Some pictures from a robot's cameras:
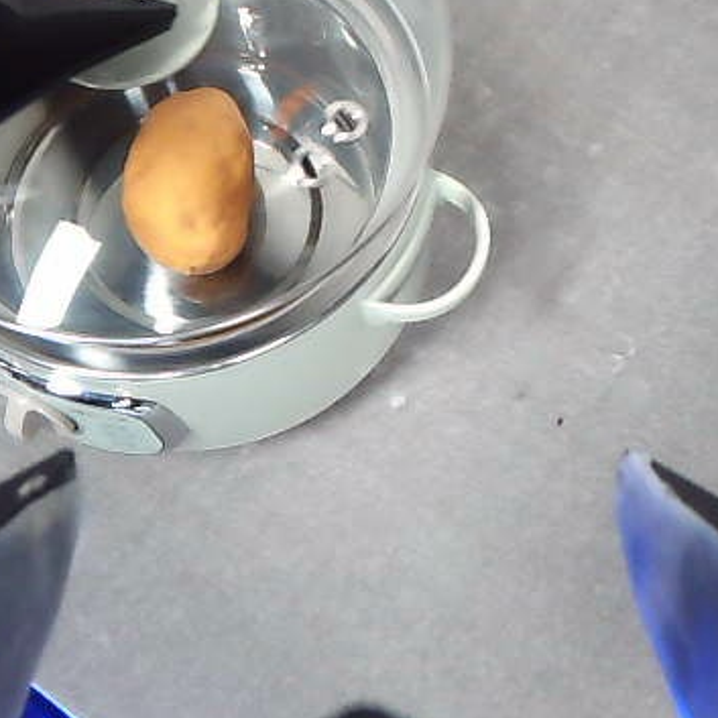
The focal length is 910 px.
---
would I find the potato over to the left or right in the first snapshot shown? left
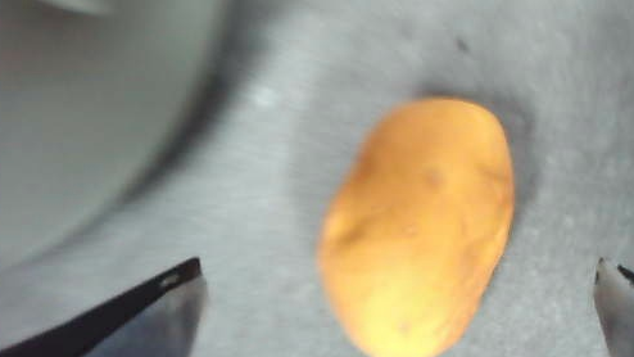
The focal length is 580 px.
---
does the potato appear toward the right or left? right
